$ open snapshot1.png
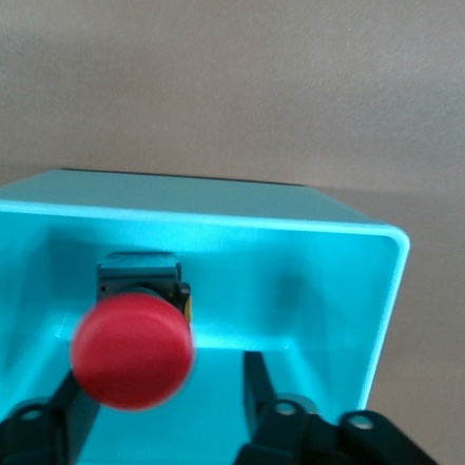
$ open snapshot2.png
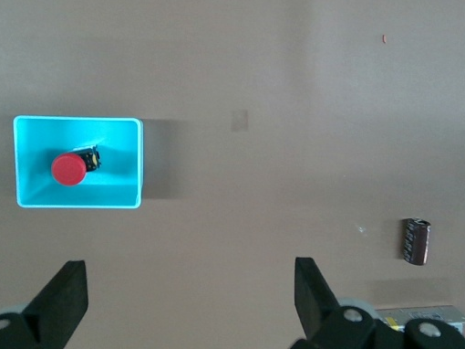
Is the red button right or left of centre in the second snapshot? left
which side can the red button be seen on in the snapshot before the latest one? left
